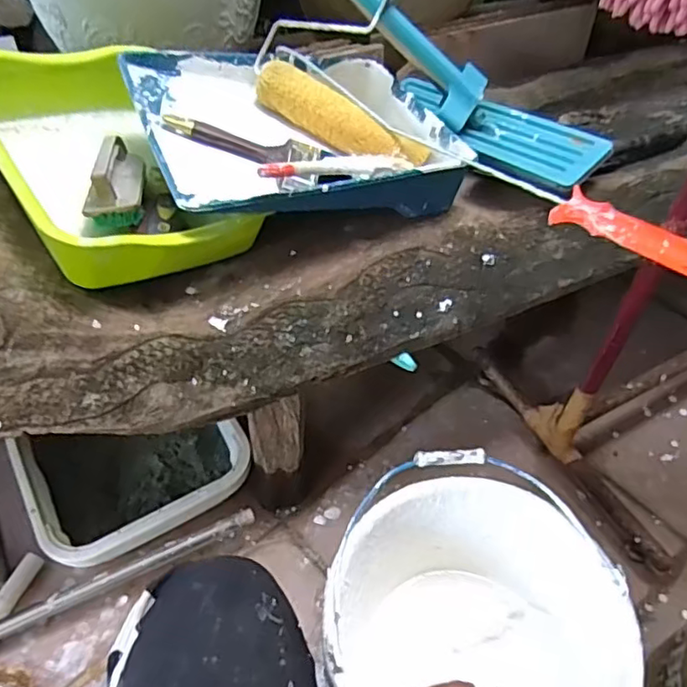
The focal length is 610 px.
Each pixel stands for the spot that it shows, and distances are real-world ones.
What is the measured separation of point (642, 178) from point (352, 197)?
16.42 inches

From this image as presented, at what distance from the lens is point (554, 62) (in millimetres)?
1073

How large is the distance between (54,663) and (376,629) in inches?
15.37

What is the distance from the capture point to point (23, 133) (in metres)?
0.720

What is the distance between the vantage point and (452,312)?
0.710 meters

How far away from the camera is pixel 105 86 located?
0.777 metres

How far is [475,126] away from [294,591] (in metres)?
0.667

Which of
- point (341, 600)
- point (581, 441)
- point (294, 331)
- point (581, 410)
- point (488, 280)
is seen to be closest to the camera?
point (341, 600)

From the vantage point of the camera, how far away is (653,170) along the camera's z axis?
2.668 feet

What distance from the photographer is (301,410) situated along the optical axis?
2.508 feet

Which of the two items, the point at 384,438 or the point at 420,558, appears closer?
the point at 420,558

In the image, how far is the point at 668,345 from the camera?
1047 millimetres

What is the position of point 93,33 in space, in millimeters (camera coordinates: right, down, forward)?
(-330, -409, 801)

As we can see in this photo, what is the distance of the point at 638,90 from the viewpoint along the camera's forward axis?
95.1 cm

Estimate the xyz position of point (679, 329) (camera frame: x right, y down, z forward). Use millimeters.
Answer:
(579, -24, 1047)

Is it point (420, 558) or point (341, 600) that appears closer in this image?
point (341, 600)

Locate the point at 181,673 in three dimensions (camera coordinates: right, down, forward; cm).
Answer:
(-12.6, 25.7, 47.2)

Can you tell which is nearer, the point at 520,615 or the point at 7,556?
the point at 520,615

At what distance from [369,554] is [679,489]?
51.7 centimetres

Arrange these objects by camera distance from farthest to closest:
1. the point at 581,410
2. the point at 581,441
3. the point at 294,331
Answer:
the point at 581,441
the point at 581,410
the point at 294,331

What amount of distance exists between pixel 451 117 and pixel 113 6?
44.9cm

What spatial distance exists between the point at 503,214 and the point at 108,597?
2.290ft

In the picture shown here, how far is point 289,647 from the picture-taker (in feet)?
1.762
